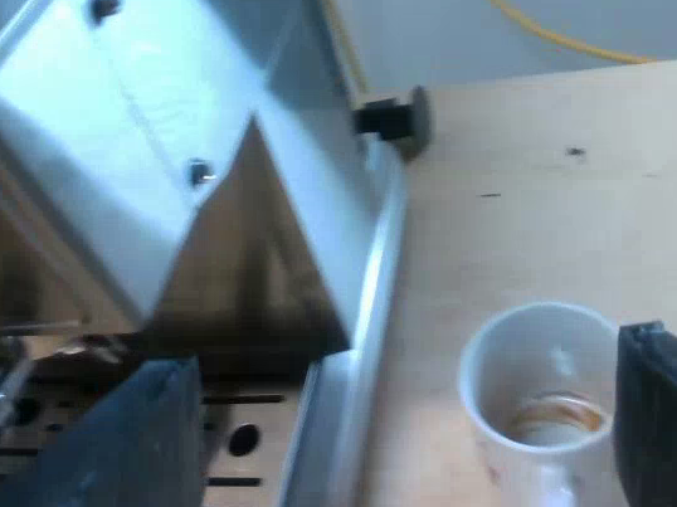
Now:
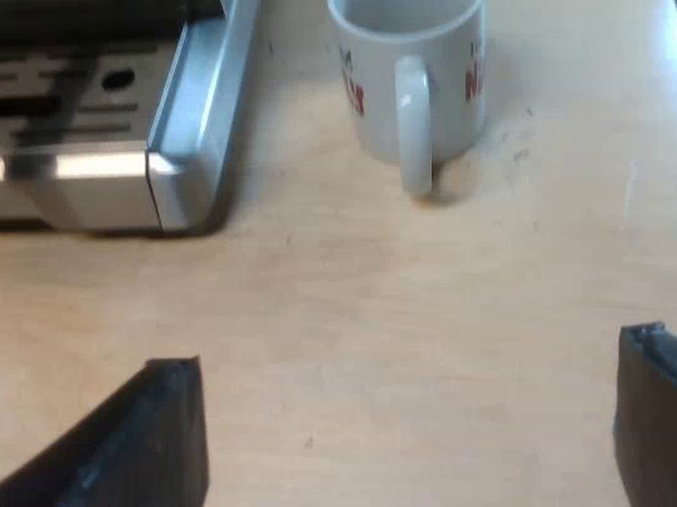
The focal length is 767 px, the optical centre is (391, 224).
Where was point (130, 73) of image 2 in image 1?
[257, 431]
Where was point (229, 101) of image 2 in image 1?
[357, 450]
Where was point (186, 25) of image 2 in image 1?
[312, 368]
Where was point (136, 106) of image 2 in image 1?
[263, 479]
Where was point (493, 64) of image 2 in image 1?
hidden
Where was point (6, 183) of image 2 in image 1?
out of view
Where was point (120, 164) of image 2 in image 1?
out of view
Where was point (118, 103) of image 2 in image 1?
[246, 475]
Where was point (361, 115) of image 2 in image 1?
[496, 485]
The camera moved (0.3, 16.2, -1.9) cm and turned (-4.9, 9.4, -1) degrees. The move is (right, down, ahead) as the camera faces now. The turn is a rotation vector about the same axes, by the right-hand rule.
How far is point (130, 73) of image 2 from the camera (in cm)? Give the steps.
Same point in image 1: (257, 431)
Lens distortion: small
Corrected for the turn = (257, 431) rotated by (4.9, -9.4, 1) degrees = (123, 366)
Parallax in y = 366 - 73 = 293 px
Pixels from centre = 366 - 224 = 142 px
Depth = (focal length · move down - pixels from centre · move ahead) / parallax = (767 · 16.2 - 142 · (-1.9)) / 293 = (12425.4 - (-269.8)) / 293 = 12695.2 / 293 = 43.3 cm
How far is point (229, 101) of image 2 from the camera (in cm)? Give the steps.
Same point in image 1: (357, 450)
Lens distortion: small
Corrected for the turn = (357, 450) rotated by (4.9, -9.4, 1) degrees = (227, 382)
Parallax in y = 382 - 101 = 281 px
Pixels from centre = 382 - 224 = 158 px
Depth = (focal length · move down - pixels from centre · move ahead) / parallax = (767 · 16.2 - 158 · (-1.9)) / 281 = (12425.4 - (-300.2)) / 281 = 12725.6 / 281 = 45.3 cm
